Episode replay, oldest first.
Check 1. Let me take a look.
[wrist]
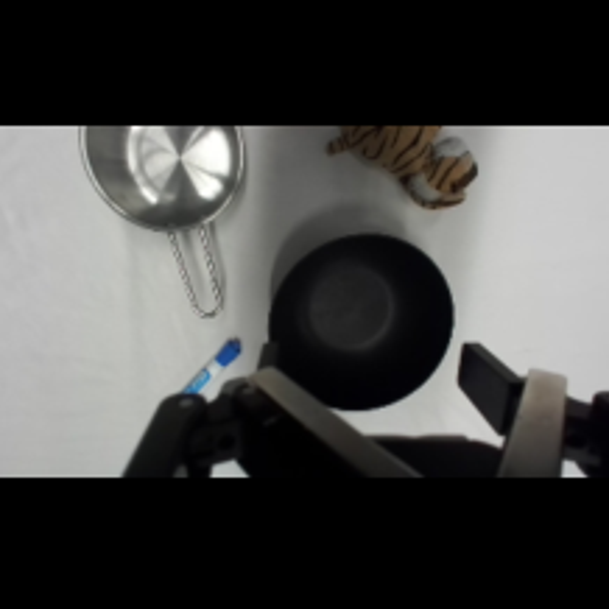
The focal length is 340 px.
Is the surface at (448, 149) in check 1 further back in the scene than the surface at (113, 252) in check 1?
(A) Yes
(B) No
B
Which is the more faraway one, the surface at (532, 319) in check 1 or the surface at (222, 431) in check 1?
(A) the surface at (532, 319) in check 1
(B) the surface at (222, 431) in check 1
A
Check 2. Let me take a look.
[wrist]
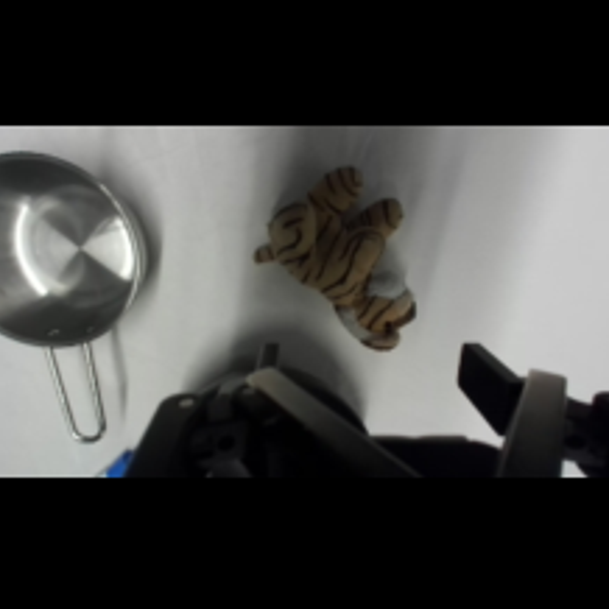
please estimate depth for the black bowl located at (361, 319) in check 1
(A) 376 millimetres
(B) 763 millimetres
A
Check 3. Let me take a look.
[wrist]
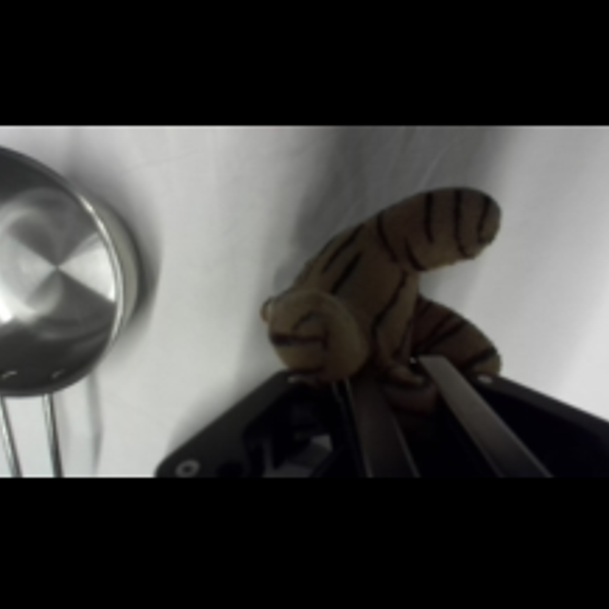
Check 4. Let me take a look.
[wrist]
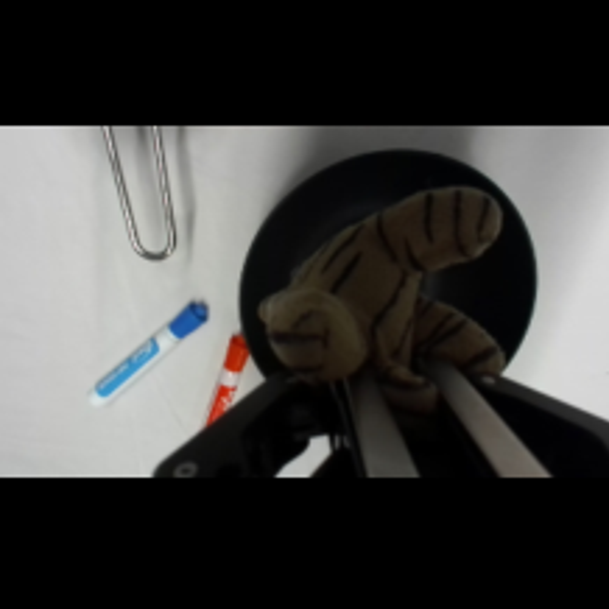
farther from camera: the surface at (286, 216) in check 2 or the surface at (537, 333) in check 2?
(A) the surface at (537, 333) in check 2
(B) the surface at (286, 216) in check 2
A
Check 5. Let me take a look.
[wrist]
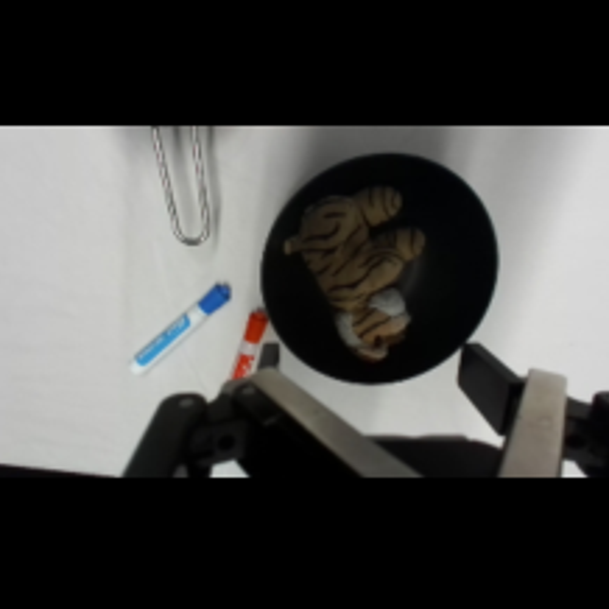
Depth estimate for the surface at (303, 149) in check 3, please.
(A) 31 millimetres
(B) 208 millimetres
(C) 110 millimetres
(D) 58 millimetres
B
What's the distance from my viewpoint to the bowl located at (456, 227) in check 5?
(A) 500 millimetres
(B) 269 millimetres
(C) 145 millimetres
B
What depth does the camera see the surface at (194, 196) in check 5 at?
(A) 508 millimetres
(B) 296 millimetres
B
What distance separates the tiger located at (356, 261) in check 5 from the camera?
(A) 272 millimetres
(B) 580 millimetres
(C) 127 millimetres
A
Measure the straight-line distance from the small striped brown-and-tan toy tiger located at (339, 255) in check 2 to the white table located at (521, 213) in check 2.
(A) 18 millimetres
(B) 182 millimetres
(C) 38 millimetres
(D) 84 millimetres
B
